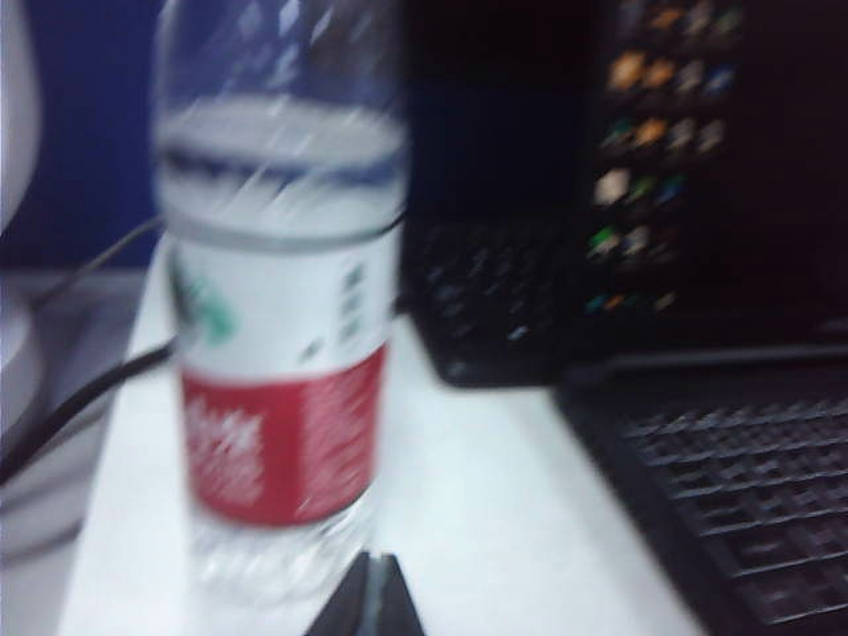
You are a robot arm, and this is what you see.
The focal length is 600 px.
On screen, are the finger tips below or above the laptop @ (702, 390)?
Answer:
below
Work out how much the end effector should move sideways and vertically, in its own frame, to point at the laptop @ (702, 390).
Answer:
0.141 m right / 0.098 m down
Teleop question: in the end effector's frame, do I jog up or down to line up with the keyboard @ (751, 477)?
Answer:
down
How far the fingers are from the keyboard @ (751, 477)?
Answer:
0.209 m
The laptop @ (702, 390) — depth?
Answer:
0.301 m
